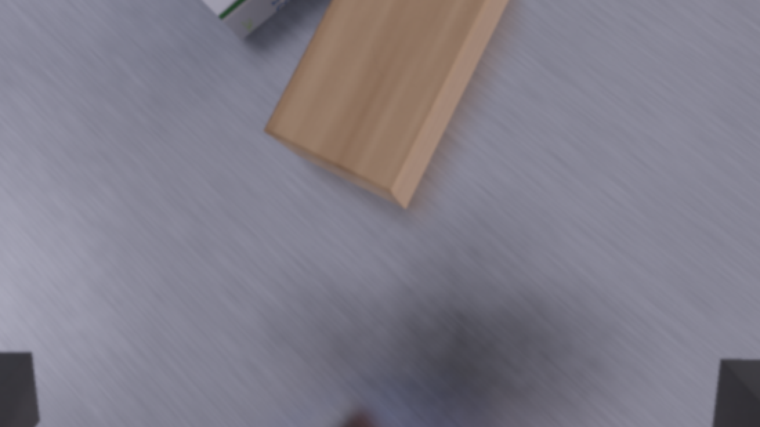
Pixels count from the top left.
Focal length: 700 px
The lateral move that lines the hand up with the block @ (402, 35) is 0.3 inches right.
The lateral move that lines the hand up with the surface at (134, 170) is 3.1 inches left.
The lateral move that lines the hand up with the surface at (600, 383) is 2.5 inches right.
